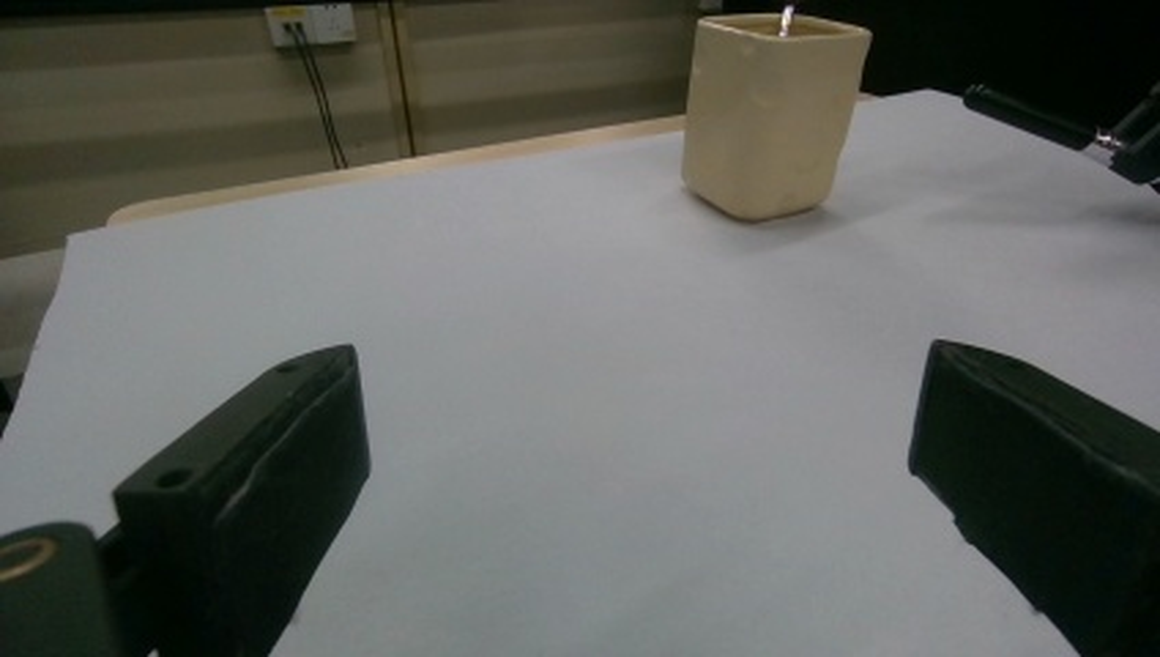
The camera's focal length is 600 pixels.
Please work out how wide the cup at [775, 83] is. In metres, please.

0.095 metres

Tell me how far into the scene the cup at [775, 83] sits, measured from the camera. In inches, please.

12.7 inches

